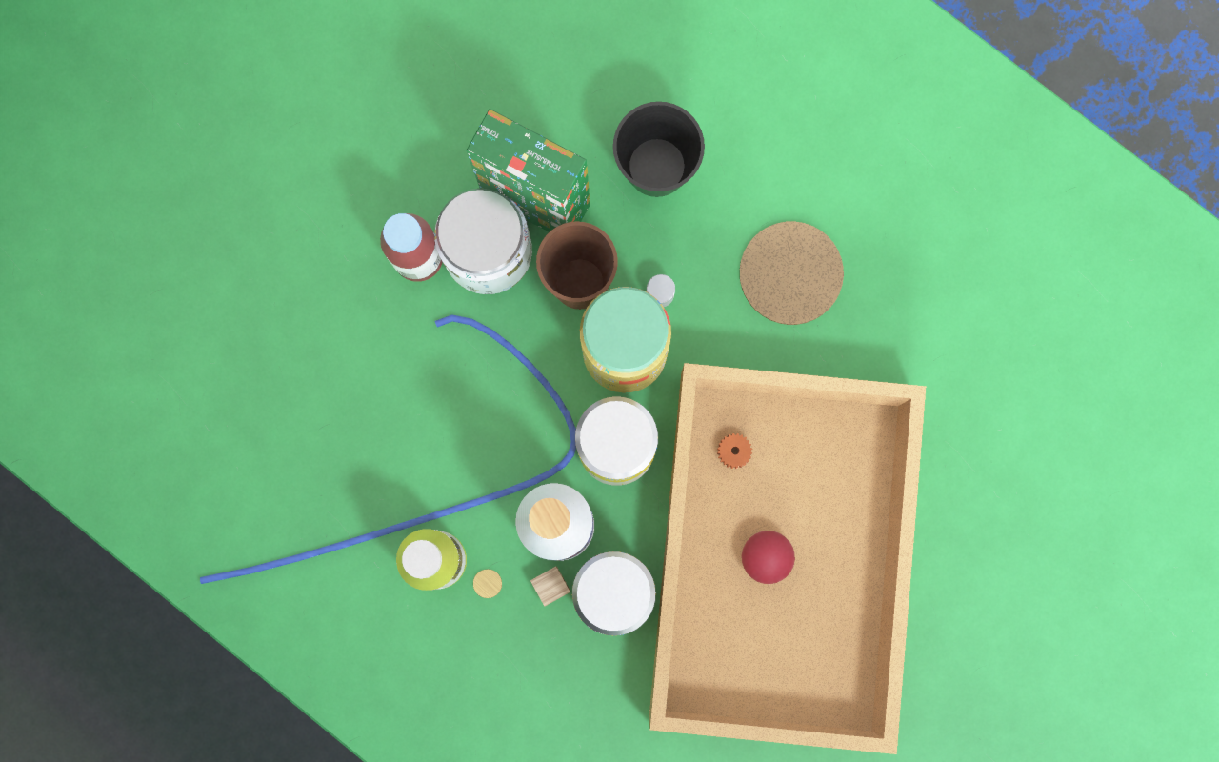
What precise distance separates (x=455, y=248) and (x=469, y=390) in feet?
0.479

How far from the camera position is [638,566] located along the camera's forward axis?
1.449m

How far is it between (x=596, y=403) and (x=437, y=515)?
0.651ft

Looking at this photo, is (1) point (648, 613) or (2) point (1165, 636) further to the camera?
(2) point (1165, 636)

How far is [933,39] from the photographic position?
161.6 cm

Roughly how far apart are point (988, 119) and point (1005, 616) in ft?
1.421

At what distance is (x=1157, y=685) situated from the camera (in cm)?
155.7

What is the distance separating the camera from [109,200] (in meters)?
1.605

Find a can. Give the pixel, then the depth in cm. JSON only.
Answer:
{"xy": [616, 440], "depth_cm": 145.9}

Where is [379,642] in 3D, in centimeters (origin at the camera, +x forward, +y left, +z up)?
(156.5, 19.7, -22.3)

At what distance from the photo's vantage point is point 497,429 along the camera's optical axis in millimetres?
1583

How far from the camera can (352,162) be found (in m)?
1.607

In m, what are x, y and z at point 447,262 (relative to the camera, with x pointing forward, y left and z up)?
(1.515, 0.134, 0.098)

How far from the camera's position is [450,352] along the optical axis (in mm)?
1590

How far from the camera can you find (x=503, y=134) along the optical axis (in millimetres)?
1425

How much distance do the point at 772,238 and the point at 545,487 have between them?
12.82 inches

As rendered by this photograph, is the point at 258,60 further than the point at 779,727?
Yes
